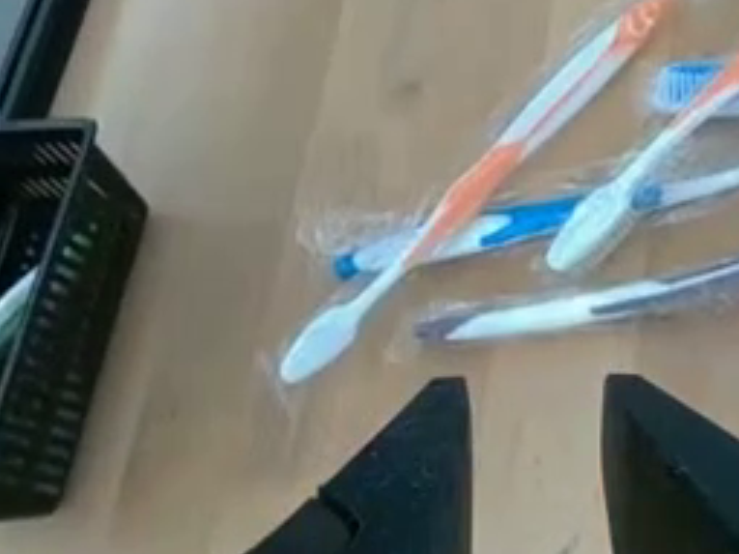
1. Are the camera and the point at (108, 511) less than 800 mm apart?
Yes.
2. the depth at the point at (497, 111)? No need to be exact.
333 mm.
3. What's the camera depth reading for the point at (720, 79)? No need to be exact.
287 mm.
